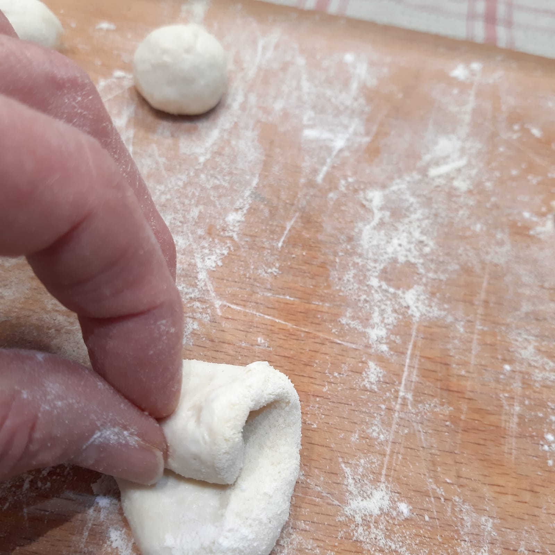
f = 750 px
distance from camera to the dough ball at (181, 69)?
23.6cm.
will need to grip the dough ball at (181, 69), how wide is it
3.1cm.
